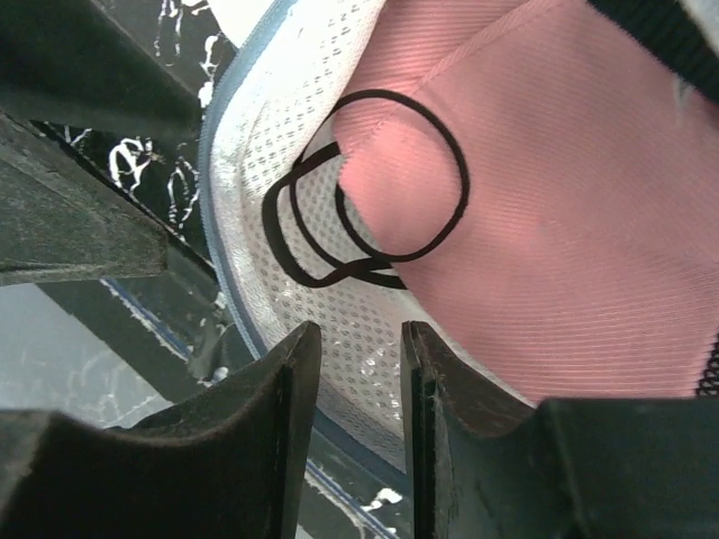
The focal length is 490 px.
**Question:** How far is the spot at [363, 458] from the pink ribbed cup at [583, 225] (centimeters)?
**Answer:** 9 cm.

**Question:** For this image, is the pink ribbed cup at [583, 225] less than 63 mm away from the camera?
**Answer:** No.

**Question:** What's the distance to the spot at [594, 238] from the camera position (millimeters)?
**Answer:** 129 mm.

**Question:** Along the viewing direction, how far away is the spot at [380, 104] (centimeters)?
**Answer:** 16 cm.

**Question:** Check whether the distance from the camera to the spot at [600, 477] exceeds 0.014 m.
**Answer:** Yes.

